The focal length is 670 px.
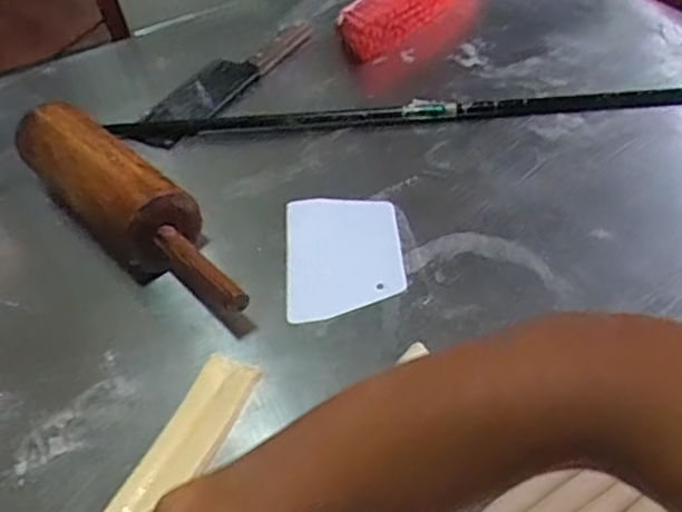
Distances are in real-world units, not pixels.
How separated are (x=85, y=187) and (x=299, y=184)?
0.693 ft

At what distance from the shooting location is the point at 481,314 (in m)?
0.54

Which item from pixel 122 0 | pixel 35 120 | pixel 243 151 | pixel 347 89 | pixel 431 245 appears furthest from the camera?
pixel 122 0

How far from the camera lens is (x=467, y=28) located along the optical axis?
3.342ft

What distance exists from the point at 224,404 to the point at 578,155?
422mm

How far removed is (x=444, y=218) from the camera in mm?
628

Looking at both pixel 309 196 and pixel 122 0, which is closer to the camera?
pixel 309 196

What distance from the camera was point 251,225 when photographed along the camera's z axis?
67.3 cm

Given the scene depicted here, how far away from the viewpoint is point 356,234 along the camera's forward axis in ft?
2.06

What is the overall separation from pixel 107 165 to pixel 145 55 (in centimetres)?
35.9

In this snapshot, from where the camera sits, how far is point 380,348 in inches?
21.76

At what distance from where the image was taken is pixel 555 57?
75.6 centimetres

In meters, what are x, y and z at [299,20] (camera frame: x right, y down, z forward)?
(-0.057, -0.319, 0.909)

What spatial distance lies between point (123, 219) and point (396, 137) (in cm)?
30.4

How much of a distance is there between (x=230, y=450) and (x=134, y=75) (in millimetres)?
594

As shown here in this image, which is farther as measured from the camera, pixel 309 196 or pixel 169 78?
pixel 169 78

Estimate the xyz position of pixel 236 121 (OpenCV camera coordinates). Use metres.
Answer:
(-0.122, -0.157, 0.785)

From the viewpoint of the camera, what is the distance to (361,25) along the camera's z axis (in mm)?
819

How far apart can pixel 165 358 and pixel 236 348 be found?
0.194 ft

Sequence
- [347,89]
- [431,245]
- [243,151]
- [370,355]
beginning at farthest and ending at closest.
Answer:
[347,89], [243,151], [431,245], [370,355]

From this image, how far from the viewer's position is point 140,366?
0.56m

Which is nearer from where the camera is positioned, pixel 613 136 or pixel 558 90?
pixel 613 136

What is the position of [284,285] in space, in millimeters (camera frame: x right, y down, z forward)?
(-50, 26, 600)
